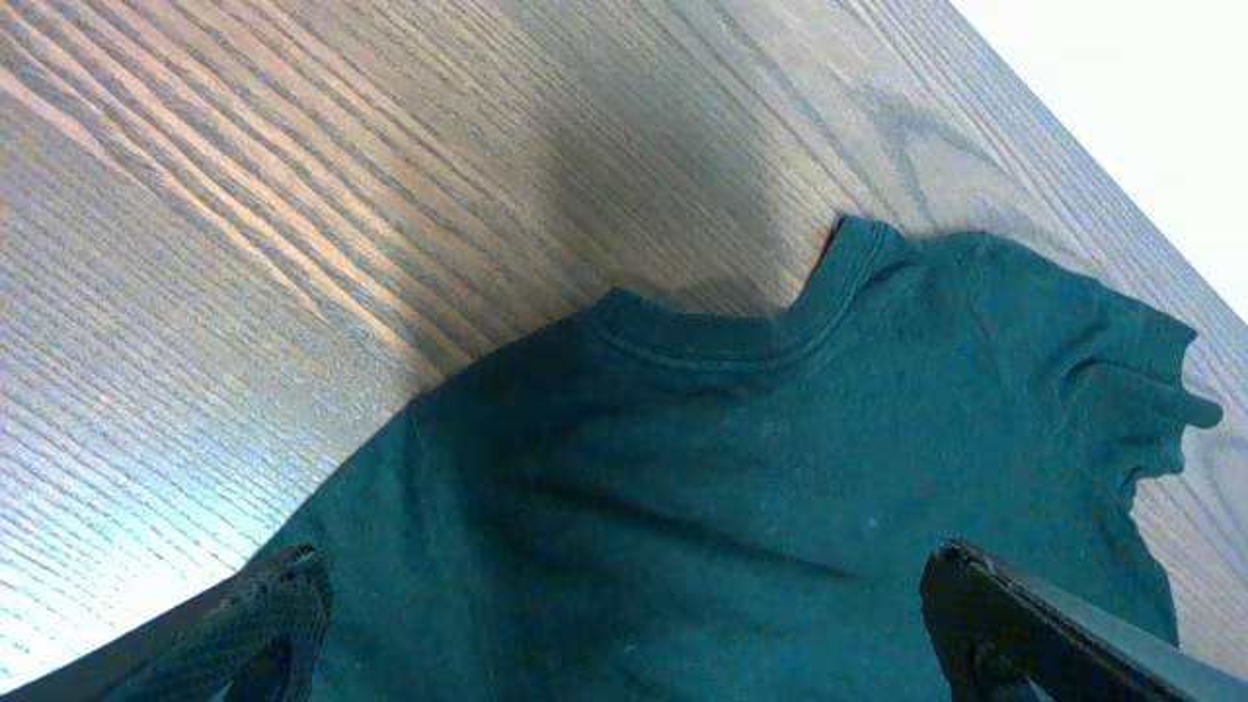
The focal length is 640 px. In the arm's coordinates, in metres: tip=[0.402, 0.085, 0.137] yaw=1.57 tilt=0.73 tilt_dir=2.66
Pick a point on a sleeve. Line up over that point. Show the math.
Sleeve: at (1094, 350)
Going straight down, the gripper lands at: (472, 509)
Error right in the picture ≈ 0.348 m
Error up in the picture ≈ 0.084 m
Picture right, in the arm's axes = (cos(yaw), sin(yaw)) = (cos(1.57), sin(1.57)) = (0.001, 1.000)
Picture up, in the arm's axes = (-sin(yaw), cos(yaw)) = (-1.000, 0.001)
Move = error right × picture right + error up × picture up = 0.348 × (0.001, 1.000) + 0.084 × (-1.000, 0.001) = (-0.084, 0.348) m
Goal = tip + move = (0.402, 0.085) + (-0.084, 0.348) = (0.318, 0.433) m
Length of the move = √((-0.084)² + 0.348²) = 0.358 m
Lined up before moving (within 0.02 m)? 0.358 ≥ 0.02, so no
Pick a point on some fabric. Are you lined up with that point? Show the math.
Fabric: at (634, 523)
Going straight down, the gripper lands at: (472, 509)
Error right in the picture ≈ 0.063 m
Error up in the picture ≈ -0.006 m
Picture right, in the arm's axes = (cos(yaw), sin(yaw)) = (cos(1.57), sin(1.57)) = (0.001, 1.000)
Picture up, in the arm's axes = (-sin(yaw), cos(yaw)) = (-1.000, 0.001)
Move = error right × picture right + error up × picture up = 0.063 × (0.001, 1.000) + (-0.006) × (-1.000, 0.001) = (0.006, 0.063) m
Goal = tip + move = (0.402, 0.085) + (0.006, 0.063) = (0.408, 0.148) m
Length of the move = √(0.006² + 0.063²) = 0.063 m
Lined up (within 0.02 m)? 0.063 ≥ 0.02, so no
